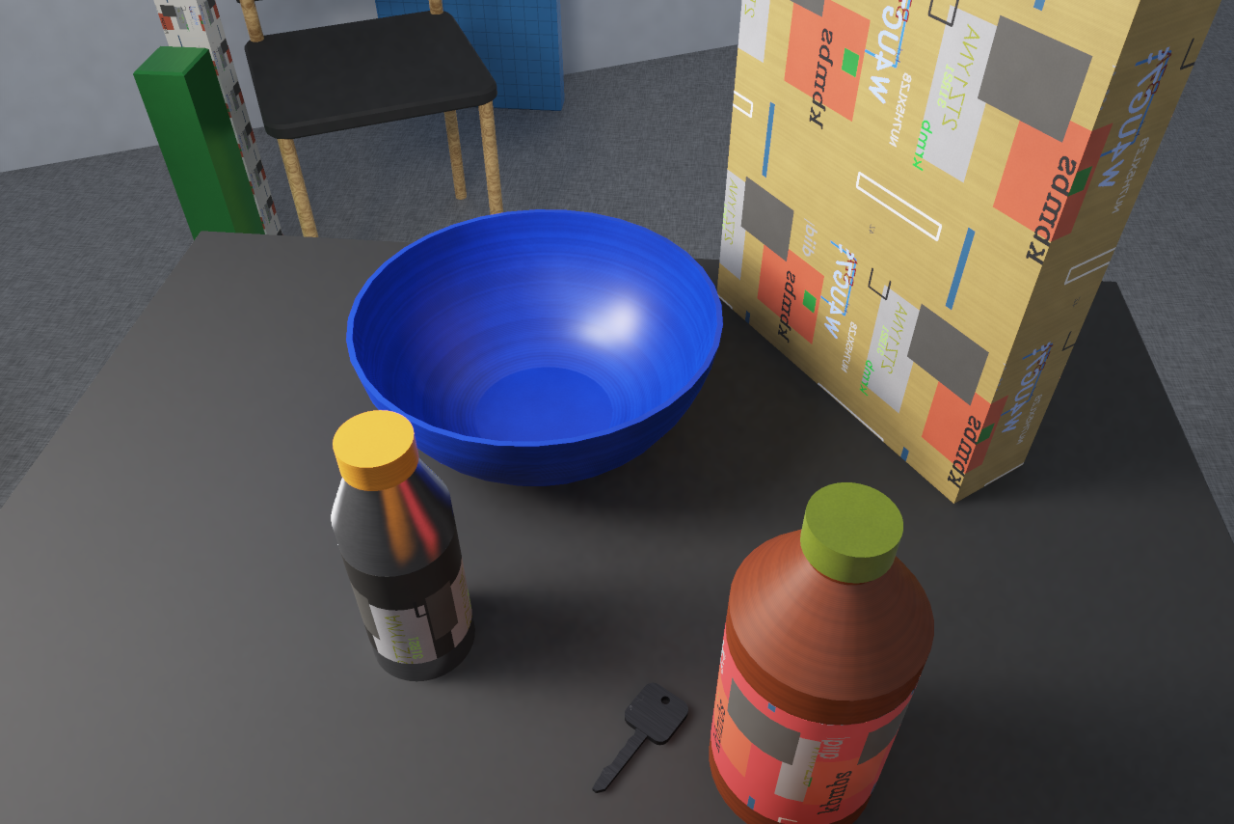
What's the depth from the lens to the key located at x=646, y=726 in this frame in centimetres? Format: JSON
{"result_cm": 42.0}
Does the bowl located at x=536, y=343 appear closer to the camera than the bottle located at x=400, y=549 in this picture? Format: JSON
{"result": false}
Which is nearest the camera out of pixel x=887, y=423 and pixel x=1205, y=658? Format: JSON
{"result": "pixel x=1205, y=658"}
